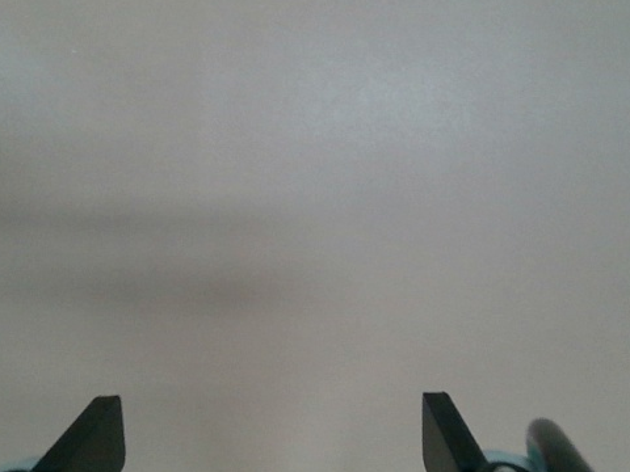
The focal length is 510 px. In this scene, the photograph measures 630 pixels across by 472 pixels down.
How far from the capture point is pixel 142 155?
61.7 cm

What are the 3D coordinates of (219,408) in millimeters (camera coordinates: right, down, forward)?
(-126, 228, 677)

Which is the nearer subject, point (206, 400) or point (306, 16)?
point (306, 16)

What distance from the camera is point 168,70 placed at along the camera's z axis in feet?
1.969

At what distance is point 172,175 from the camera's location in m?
0.622

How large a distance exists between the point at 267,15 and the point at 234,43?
0.170 ft

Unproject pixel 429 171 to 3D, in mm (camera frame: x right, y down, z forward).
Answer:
(142, -81, 631)

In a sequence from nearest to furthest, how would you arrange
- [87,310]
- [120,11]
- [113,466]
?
[113,466], [120,11], [87,310]

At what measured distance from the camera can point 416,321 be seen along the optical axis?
0.664m

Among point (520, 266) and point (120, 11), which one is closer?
point (120, 11)

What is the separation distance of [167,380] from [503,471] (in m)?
0.623

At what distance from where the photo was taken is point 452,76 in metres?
0.611

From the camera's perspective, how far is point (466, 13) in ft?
1.964

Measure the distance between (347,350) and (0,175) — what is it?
48.9cm

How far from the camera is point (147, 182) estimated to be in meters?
0.623

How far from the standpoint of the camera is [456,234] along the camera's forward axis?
646 millimetres

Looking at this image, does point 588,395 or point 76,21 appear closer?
point 76,21

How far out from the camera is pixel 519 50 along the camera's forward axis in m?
0.608

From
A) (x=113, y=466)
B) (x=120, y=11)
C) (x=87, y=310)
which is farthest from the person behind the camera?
(x=87, y=310)

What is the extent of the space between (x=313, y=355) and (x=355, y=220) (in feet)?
0.608

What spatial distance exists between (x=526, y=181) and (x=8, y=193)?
25.49 inches

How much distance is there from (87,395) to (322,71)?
51.6 cm

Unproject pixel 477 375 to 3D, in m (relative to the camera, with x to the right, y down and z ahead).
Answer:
(0.214, 0.184, 0.680)
